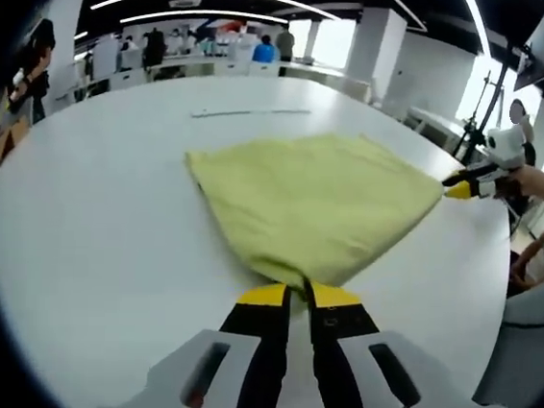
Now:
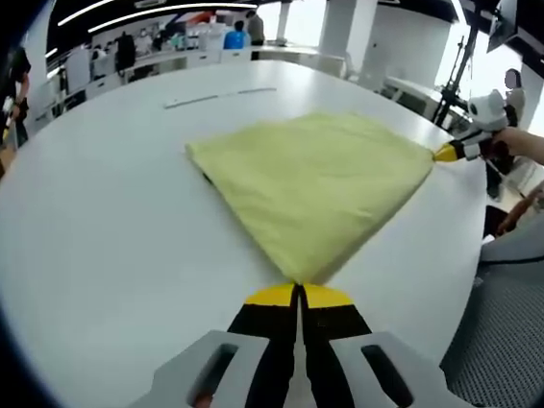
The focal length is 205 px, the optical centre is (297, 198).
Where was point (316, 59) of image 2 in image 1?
[342, 81]
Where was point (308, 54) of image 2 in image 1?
[333, 75]
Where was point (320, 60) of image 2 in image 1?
[345, 82]
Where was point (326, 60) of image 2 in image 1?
[351, 84]
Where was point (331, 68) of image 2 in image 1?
[356, 92]
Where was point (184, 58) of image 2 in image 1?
[212, 64]
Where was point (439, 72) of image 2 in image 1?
[461, 105]
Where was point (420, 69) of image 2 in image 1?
[444, 101]
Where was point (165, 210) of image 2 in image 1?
[191, 255]
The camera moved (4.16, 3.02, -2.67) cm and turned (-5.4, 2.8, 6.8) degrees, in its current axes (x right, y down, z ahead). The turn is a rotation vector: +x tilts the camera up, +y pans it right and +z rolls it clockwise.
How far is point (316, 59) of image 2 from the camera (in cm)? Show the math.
Same point in image 1: (342, 81)
Lens distortion: too large to triangulate
Depth by eye ~ 258.1 cm
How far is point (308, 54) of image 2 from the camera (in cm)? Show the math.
Same point in image 1: (333, 75)
Lens distortion: too large to triangulate
Depth by eye ~ 244.3 cm
